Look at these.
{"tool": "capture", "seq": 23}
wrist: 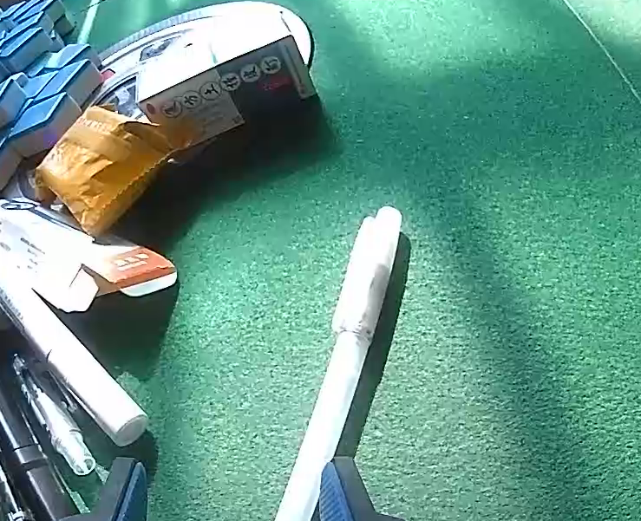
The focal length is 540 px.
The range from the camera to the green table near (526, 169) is 0.185 m.
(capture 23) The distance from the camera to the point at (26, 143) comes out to 0.298 m.
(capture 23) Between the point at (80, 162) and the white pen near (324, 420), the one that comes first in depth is the white pen near (324, 420).
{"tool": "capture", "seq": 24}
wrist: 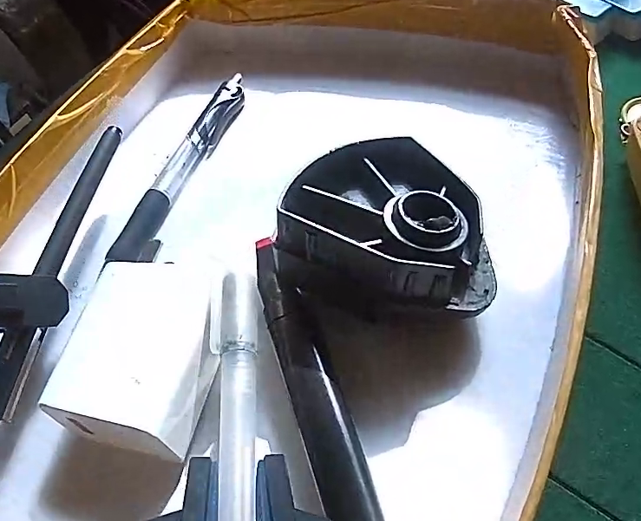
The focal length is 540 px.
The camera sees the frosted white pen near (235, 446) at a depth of 0.123 m.
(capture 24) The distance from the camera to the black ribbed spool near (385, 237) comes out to 0.150 m.
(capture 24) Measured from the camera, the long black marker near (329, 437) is 0.131 m away.
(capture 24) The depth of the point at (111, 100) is 0.256 m.
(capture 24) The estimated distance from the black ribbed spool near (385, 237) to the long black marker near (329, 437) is 0.057 m.
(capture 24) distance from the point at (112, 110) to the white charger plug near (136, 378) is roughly 0.174 m
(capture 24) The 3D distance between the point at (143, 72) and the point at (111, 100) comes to 0.028 m.
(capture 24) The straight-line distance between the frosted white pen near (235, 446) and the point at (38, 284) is 0.097 m.
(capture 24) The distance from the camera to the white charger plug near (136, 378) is 0.139 m.
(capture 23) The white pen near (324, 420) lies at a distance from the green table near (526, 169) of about 0.117 m.
